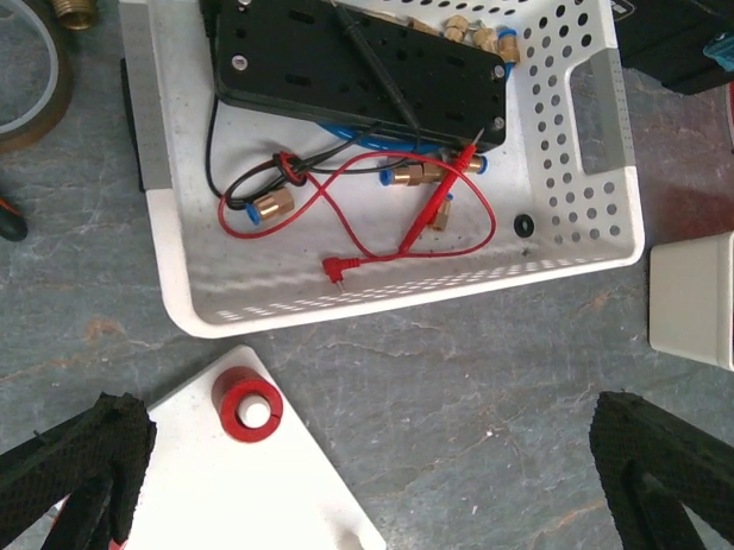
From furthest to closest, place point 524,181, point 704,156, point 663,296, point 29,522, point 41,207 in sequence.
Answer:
point 704,156, point 663,296, point 524,181, point 41,207, point 29,522

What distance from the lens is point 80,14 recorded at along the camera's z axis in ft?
0.845

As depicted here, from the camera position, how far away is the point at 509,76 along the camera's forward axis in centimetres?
38.1

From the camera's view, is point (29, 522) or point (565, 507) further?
point (565, 507)

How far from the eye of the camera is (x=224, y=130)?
29.2 cm

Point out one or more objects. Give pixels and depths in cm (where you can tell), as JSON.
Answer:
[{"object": "board", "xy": [248, 499], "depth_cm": 26.9}, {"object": "white basket", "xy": [378, 285]}]

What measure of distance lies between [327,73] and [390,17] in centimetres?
8.5

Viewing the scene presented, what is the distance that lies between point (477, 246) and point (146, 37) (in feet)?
0.782

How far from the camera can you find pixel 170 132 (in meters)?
0.278

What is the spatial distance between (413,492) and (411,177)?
217 millimetres

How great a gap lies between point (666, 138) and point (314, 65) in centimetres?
36.9

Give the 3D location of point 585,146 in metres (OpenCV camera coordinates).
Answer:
(0.194, -0.113, 0.416)

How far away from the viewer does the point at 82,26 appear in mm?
260

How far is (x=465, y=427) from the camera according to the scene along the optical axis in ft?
1.136

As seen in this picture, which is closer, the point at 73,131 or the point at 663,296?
the point at 73,131

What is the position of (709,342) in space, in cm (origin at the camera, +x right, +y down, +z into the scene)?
(27.0, 5.3, 36.4)

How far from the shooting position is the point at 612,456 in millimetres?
89

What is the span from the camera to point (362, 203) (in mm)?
323
